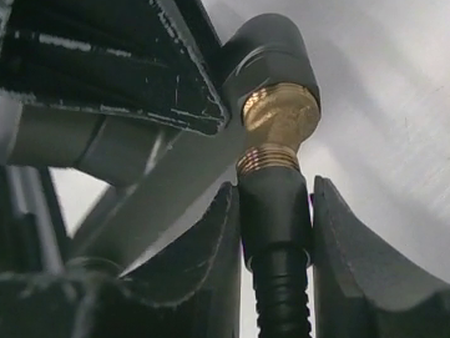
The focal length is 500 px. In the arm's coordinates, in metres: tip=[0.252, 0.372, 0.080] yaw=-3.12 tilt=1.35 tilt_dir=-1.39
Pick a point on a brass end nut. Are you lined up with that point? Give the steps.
Brass end nut: pixel (279, 120)
Spot straight below the gripper: (276, 185)
Gap right in the image ≈ -0.001 m
Gap up in the image ≈ 0.022 m
Image right, in the arm's axes = (cos(yaw), sin(yaw)) = (cos(-3.12), sin(-3.12)) = (-1.000, -0.022)
Image up, in the arm's axes = (-sin(yaw), cos(yaw)) = (0.022, -1.000)
Move = gap right × image right + gap up × image up = -0.001 × (-1.000, -0.022) + 0.022 × (0.022, -1.000) = (0.001, -0.022) m
New position = tip + move = (0.252, 0.372) + (0.001, -0.022) = (0.253, 0.350) m
Distance to move = √(0.001² + (-0.022)²) = 0.022 m
Lined up (within 0.02 m)? 0.022 ≥ 0.02, so no
